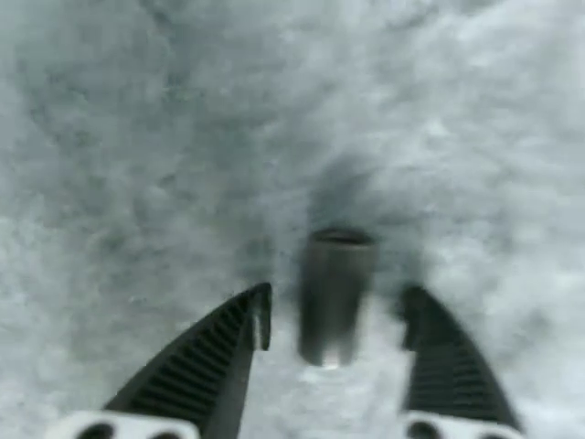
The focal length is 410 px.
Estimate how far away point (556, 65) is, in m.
0.10
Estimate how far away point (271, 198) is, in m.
0.11
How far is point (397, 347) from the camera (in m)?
0.12
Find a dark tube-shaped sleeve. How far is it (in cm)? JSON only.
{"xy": [334, 293], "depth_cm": 11.1}
